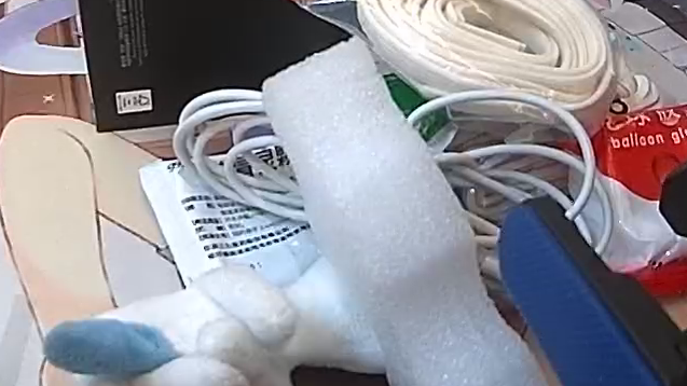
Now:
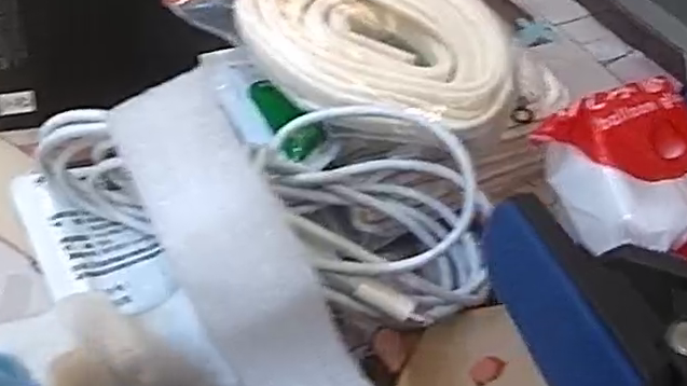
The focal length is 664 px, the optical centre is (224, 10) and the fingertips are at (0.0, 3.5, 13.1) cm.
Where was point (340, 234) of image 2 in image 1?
[467, 210]
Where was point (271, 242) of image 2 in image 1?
[429, 196]
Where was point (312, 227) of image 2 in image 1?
[454, 193]
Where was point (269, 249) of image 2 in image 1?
[427, 203]
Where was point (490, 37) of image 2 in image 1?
[590, 28]
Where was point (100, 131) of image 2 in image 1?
[245, 109]
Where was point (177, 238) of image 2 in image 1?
[339, 195]
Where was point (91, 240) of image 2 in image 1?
[222, 223]
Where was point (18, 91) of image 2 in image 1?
[137, 89]
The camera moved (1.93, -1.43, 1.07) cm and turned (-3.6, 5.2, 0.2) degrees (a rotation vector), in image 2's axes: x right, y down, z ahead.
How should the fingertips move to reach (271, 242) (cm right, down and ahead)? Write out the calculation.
In image 1: (429, 196)
Lens distortion: significant, but it mostly cancels in the depth
Corrected for the turn = (429, 196) rotated by (3.6, -5.2, -0.2) degrees = (363, 147)
Disparity in y = 147 − 242 = -95 px
Pixels from centre = 147 − 10 = 137 px
Depth = (focal length × move down − pixels from centre × move ahead) / disparity = (664 × (-1.43) − 137 × 1.07) / (-95) = (-949.52 − 146.59) / (-95) = -1096.11 / (-95) = 11.5 cm
Right of the camera ≈ 0.9 cm
Down from the camera ≈ 4.2 cm
Offset = (right, down, depth) − fingertips = (0.9, 4.2, 11.5) − (0.0, 3.5, 13.1) = (0.9, 0.7, -1.6) cm
Between the fingers? yes
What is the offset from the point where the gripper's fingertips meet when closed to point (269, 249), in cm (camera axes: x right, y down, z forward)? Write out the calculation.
In image 1: (427, 203)
Lens distortion: significant, but it mostly cancels in the depth
Corrected for the turn = (427, 203) rotated by (3.6, -5.2, -0.2) degrees = (361, 154)
Disparity in y = 154 − 249 = -95 px
Pixels from centre = 154 − 10 = 144 px
Depth = (focal length × move down − pixels from centre × move ahead) / disparity = (664 × (-1.43) − 144 × 1.07) / (-95) = (-949.52 − 154.08) / (-95) = -1103.6 / (-95) = 11.6 cm
Right of the camera ≈ 0.8 cm
Down from the camera ≈ 4.4 cm
Offset = (right, down, depth) − fingertips = (0.8, 4.4, 11.6) − (0.0, 3.5, 13.1) = (0.8, 0.9, -1.5) cm
Between the fingers? yes
